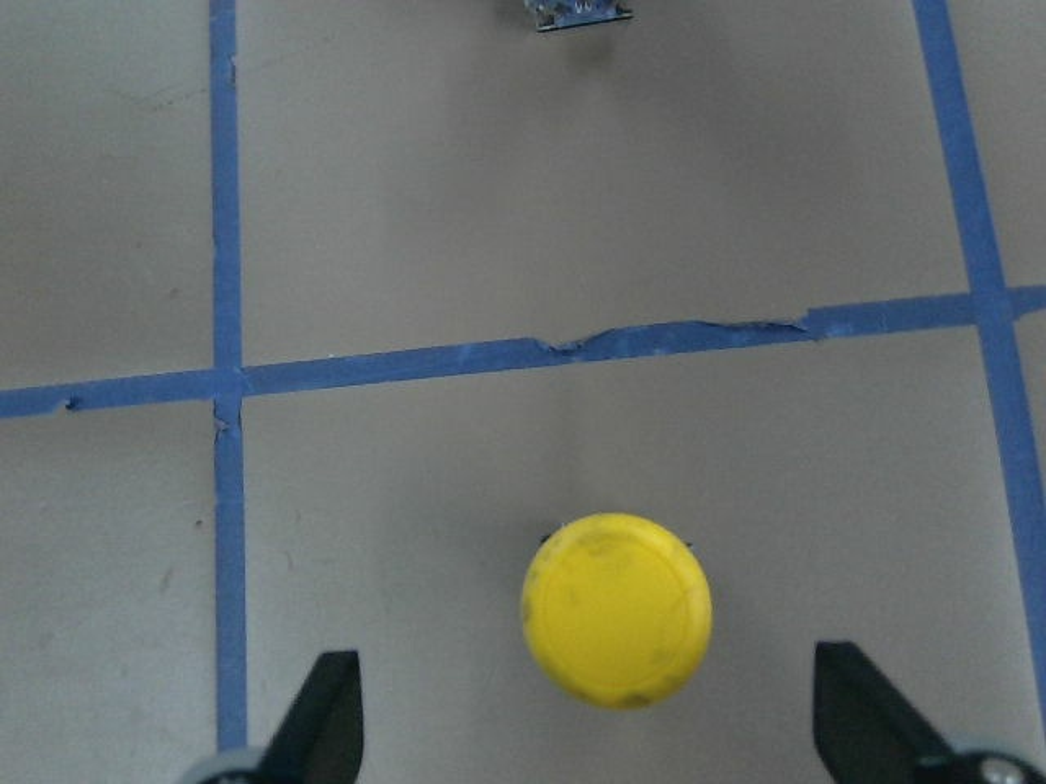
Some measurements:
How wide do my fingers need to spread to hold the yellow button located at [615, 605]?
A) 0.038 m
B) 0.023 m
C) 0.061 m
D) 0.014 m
A) 0.038 m
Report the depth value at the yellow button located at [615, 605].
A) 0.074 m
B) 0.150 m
B) 0.150 m
